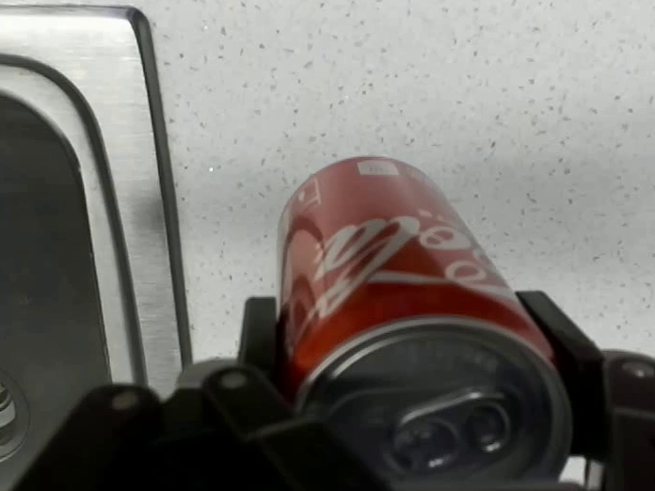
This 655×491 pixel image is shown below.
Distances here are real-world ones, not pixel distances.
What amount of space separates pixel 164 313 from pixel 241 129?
0.12m

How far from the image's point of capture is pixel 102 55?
0.33 m

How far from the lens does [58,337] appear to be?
53.6cm

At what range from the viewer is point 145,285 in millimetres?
377

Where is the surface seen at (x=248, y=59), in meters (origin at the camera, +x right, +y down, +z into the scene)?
(-0.039, -0.092, 0.338)

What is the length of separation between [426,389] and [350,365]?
1.6cm

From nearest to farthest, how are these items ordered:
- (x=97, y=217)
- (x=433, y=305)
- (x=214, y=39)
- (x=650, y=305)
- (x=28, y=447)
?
(x=433, y=305)
(x=214, y=39)
(x=97, y=217)
(x=650, y=305)
(x=28, y=447)

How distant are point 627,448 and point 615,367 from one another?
0.109 feet

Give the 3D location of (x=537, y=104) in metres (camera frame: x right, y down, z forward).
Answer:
(0.103, -0.070, 0.353)

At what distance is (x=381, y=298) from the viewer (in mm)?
137

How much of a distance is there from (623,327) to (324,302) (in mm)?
308

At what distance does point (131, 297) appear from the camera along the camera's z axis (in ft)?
1.25

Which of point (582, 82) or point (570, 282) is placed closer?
point (582, 82)

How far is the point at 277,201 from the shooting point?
36.6cm

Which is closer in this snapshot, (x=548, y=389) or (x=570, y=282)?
(x=548, y=389)

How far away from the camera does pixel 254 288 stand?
384 mm

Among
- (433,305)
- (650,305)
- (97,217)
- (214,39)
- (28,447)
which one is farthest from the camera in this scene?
(28,447)

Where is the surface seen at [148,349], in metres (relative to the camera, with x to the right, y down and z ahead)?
(-0.105, 0.061, 0.392)

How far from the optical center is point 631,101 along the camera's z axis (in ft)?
1.16

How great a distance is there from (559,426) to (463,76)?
241 mm

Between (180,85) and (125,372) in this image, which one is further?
(125,372)

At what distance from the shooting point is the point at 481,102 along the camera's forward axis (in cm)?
35.1

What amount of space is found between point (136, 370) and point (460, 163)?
219mm
